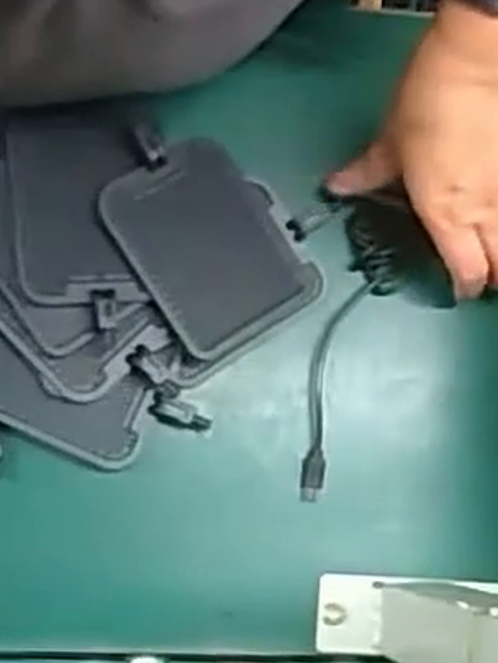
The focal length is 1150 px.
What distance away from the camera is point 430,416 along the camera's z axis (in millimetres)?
614

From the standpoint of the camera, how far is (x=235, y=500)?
594 millimetres

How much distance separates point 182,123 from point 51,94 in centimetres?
10.2

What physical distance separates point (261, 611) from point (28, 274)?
8.16 inches

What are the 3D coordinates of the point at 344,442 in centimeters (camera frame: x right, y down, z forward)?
(5.1, 5.9, 60.3)

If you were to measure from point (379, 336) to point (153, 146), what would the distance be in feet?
0.51

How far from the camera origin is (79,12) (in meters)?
0.45

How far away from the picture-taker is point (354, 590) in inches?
23.09

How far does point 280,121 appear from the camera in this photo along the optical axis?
633 mm

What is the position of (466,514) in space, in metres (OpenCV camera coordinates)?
(0.116, 0.098, 0.606)

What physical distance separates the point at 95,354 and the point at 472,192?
7.82 inches

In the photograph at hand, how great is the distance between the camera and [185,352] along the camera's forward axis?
0.59 metres

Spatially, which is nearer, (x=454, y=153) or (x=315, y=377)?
(x=454, y=153)

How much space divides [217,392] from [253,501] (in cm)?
6.0

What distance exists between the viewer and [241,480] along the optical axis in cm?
59.6

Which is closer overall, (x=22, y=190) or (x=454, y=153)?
(x=454, y=153)

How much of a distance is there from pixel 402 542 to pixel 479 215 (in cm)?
17.8

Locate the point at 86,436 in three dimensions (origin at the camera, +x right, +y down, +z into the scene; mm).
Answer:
(-81, 53, 574)

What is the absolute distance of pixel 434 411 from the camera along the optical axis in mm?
614

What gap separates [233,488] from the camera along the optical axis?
59.5 centimetres

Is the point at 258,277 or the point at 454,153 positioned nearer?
the point at 454,153
